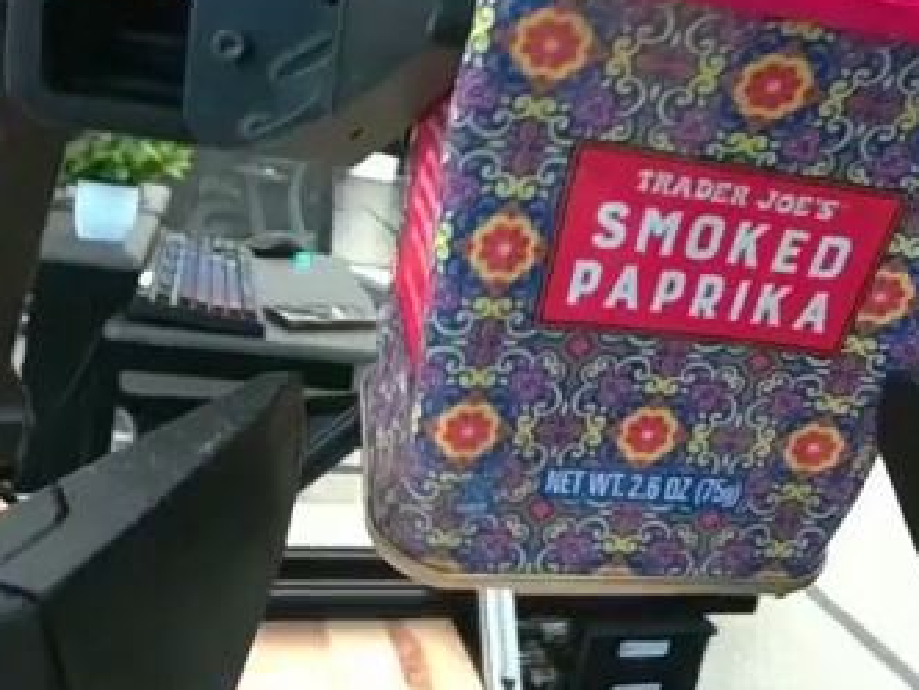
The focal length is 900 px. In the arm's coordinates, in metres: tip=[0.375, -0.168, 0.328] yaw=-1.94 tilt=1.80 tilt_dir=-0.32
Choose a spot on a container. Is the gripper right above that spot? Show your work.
Container: pixel (715, 153)
Going straight down, the gripper lands at: (571, 536)
Error right in the picture ≈ 0.004 m
Error up in the picture ≈ -0.018 m, after correcting for the viewing angle (in raw pixels, the point is above the landing spot)
Picture right, in the arm's axes = (cos(yaw), sin(yaw)) = (cos(-1.94), sin(-1.94)) = (-0.361, -0.933)
Picture up, in the arm's axes = (-sin(yaw), cos(yaw)) = (0.933, -0.361)
Move = error right × picture right + error up × picture up = 0.004 × (-0.361, -0.933) + (-0.018) × (0.933, -0.361) = (-0.018, 0.003) m
Target = tip + move = (0.375, -0.168) + (-0.018, 0.003) = (0.357, -0.165) m
Length of the move = √((-0.018)² + 0.003²) = 0.018 m
Lined up (within 0.02 m)? 0.018 < 0.02, so yes
